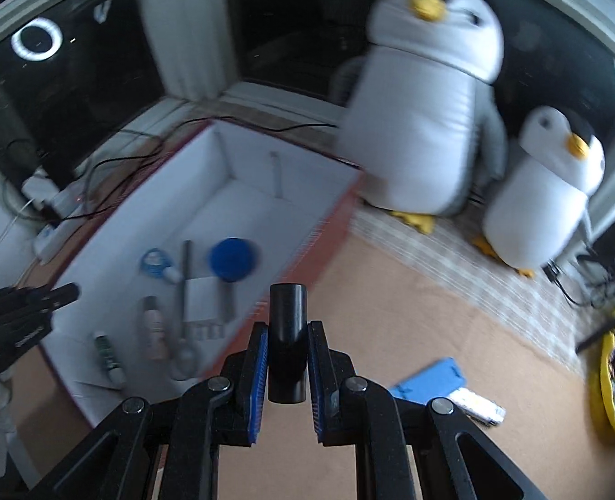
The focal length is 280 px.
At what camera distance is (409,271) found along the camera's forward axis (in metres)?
0.303

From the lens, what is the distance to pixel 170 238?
1.055ft

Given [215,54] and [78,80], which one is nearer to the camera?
[78,80]

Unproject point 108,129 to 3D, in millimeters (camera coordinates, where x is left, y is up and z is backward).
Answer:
(374, 235, -400)

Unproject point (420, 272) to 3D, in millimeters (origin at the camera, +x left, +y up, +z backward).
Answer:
(-129, -25, -304)

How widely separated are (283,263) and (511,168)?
0.281 m

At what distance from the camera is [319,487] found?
0.621ft

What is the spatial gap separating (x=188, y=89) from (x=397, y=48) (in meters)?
0.441

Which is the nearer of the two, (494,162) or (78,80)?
(494,162)

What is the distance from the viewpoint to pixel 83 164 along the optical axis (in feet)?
1.234

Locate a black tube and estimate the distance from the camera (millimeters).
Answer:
(287, 342), 110 millimeters

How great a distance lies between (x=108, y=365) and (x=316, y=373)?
0.269 meters

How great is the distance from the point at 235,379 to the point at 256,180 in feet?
0.989

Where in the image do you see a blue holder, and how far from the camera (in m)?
[429, 379], 0.234 m

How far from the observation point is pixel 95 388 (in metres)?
0.183

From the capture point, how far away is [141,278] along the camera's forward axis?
29.4 centimetres

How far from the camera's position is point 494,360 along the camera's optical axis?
0.246m

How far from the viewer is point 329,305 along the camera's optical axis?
0.283 m

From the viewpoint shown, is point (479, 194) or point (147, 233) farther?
point (479, 194)

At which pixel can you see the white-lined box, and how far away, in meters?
[236,160], 0.335 meters
